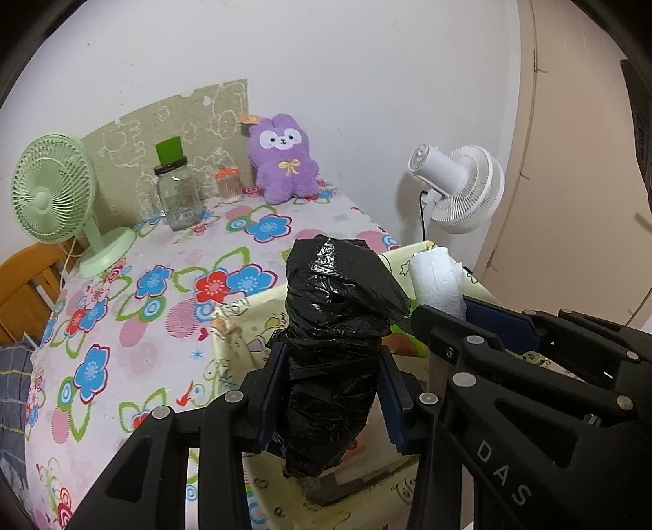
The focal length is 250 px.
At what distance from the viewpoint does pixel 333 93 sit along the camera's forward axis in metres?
0.498

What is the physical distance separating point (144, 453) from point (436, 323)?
0.409 ft

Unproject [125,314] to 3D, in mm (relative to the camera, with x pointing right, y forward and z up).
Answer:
(-304, 282, -45)

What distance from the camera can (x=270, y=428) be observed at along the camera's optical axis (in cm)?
7.4

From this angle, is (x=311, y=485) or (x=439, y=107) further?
(x=439, y=107)

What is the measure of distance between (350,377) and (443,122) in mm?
878

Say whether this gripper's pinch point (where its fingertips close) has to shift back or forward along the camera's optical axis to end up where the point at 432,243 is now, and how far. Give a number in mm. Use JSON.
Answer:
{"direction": "forward", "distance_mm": 82}

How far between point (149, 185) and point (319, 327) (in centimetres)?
62.4

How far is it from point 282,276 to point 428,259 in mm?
229

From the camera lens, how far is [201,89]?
37.5 centimetres

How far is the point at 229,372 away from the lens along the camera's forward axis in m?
0.129

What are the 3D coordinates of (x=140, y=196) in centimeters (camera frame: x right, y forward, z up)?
(-46.9, 46.6, 21.9)

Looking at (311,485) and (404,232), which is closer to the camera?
(311,485)

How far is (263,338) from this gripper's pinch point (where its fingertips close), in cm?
7.8

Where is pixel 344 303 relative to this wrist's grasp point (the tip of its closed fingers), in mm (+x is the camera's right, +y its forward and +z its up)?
(6, -34, 27)

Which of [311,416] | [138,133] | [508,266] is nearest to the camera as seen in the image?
[311,416]

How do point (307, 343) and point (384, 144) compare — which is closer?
point (307, 343)

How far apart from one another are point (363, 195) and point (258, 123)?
39.6 centimetres

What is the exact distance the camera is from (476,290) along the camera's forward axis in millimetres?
174

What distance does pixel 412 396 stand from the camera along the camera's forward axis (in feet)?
0.249

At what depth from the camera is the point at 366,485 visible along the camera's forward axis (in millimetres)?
124

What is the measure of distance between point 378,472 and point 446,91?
0.936 metres

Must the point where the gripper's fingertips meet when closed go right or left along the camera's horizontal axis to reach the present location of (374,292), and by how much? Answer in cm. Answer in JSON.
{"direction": "right", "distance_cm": 1.9}

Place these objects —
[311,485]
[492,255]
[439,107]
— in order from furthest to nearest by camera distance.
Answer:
[492,255], [439,107], [311,485]

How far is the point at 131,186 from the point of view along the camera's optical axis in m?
0.436

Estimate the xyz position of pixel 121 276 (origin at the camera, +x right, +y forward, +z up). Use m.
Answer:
(-0.383, 0.347, 0.015)

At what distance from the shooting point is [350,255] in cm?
9.9
